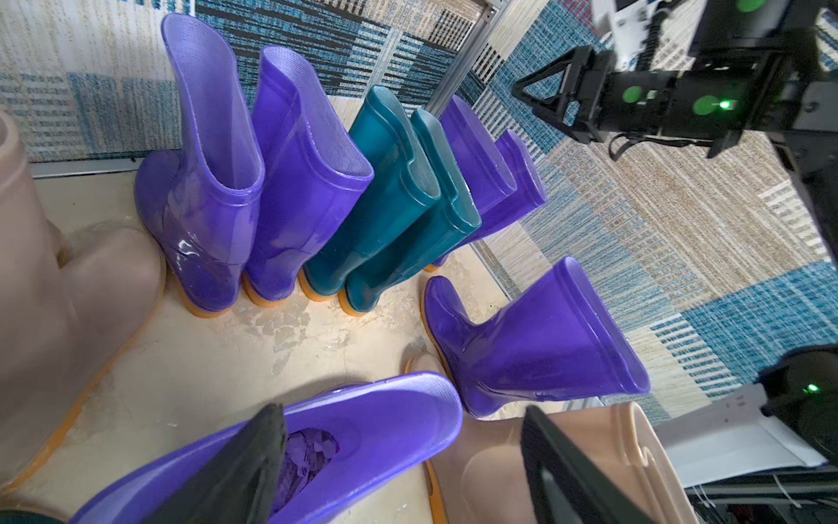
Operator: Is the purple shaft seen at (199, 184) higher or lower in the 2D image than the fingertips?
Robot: The purple shaft seen at (199, 184) is higher in the 2D image.
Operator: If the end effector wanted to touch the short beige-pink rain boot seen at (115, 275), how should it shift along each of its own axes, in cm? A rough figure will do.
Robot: Measured from the fingertips in the end effector's frame, the short beige-pink rain boot seen at (115, 275) lies 31 cm left, 7 cm down and 20 cm forward.
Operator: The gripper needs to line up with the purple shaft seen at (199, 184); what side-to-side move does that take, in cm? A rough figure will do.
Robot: 13 cm left to line up with the purple shaft seen at (199, 184).
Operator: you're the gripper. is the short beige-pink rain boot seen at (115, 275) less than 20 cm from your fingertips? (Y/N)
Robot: N
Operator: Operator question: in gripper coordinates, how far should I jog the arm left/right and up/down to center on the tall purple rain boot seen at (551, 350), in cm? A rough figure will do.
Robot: In the gripper's frame, pointing the fingers straight at the tall purple rain boot seen at (551, 350) calls for a shift of 18 cm right and 18 cm down.
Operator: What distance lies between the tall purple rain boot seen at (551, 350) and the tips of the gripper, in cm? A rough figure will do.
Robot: Approximately 33 cm.
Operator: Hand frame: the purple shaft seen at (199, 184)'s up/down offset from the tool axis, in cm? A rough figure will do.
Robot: Nudge it 4 cm up.
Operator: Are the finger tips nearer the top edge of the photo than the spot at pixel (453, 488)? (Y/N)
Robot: Y.
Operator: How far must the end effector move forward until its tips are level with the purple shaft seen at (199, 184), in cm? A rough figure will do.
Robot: Around 13 cm to go.
